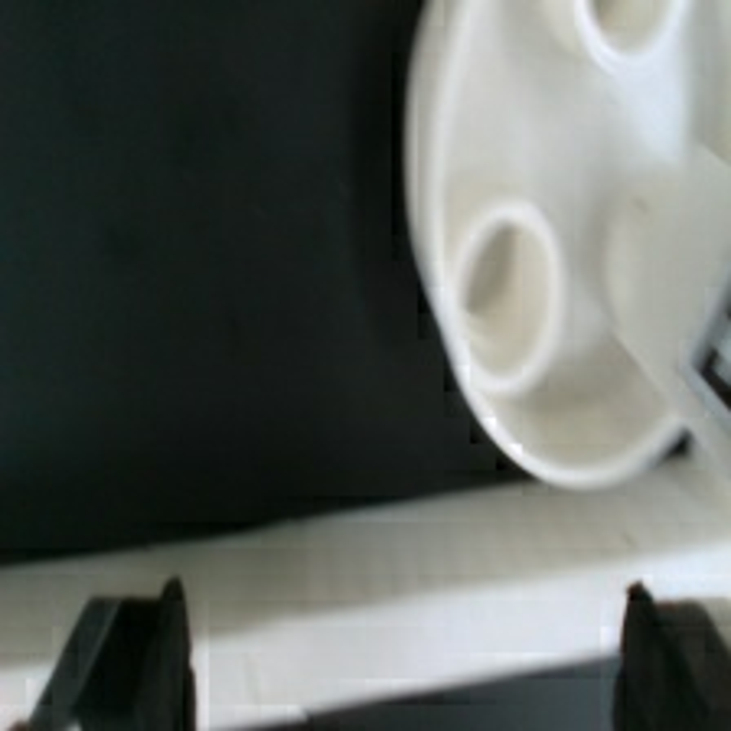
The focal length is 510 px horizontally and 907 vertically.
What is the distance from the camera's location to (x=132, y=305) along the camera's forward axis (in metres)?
0.16

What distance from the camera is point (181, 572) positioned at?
0.17m

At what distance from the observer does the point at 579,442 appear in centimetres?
16.2

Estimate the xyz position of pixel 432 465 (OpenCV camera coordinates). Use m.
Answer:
(0.023, 0.022, 0.189)

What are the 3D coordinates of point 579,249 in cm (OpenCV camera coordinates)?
(6.7, -2.0, 16.7)

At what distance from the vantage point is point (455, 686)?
0.21 m

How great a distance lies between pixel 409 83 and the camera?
158 millimetres

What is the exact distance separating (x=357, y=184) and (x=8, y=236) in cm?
10.5

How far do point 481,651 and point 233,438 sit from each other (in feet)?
0.30

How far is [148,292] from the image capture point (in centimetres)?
16.2

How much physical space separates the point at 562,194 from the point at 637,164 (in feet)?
0.08

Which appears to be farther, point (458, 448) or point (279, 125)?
point (458, 448)

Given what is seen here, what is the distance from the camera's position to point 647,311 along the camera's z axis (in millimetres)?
138

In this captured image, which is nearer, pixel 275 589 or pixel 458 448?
pixel 275 589

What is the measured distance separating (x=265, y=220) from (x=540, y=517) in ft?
0.35

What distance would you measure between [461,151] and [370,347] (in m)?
0.05

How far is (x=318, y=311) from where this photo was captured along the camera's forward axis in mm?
170

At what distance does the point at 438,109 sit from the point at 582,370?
0.08 meters

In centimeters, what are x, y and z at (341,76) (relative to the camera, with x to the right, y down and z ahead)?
(-0.9, -4.8, 15.5)

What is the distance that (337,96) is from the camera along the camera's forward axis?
15.6 cm
